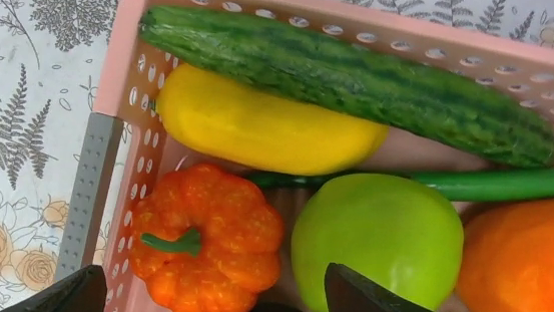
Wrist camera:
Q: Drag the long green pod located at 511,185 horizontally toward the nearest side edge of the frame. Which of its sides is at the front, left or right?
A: right
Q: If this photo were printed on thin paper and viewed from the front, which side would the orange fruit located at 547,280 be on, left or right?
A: right
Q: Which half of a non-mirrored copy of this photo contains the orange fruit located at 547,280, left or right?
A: right
